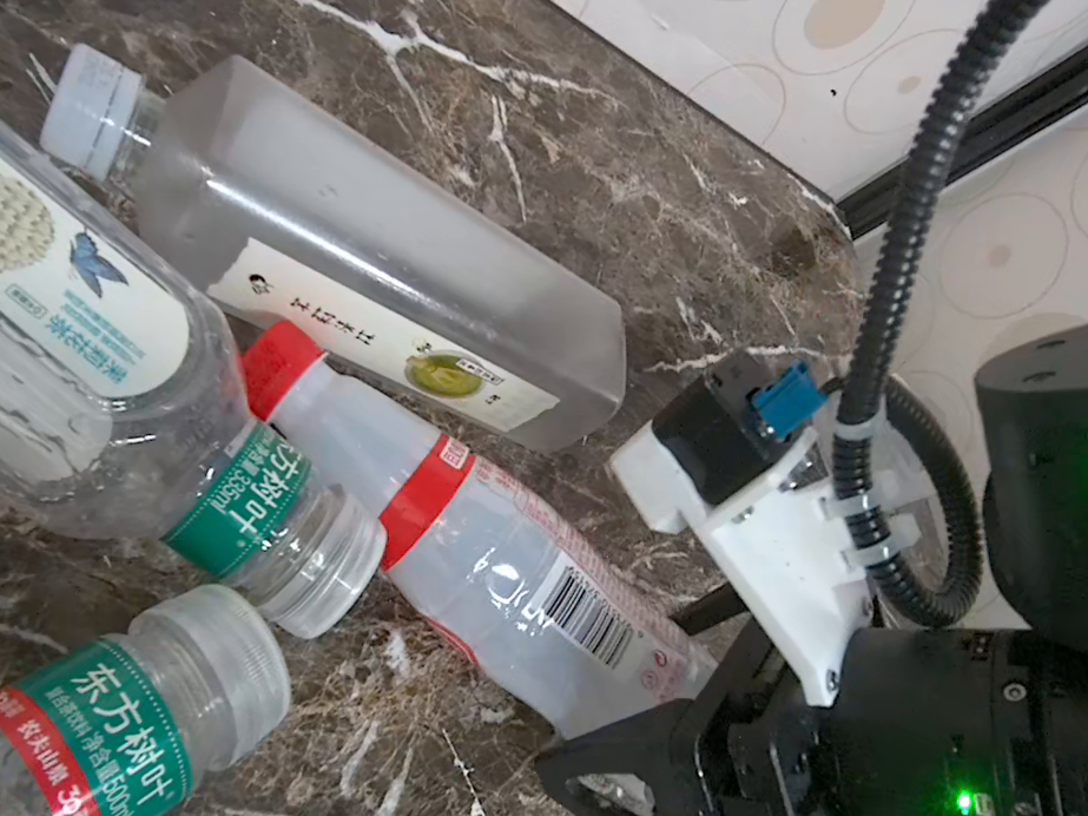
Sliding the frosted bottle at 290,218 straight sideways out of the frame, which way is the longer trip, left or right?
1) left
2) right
2) right
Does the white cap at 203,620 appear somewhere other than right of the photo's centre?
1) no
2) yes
2) yes
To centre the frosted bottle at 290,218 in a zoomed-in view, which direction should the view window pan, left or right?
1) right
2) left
2) left
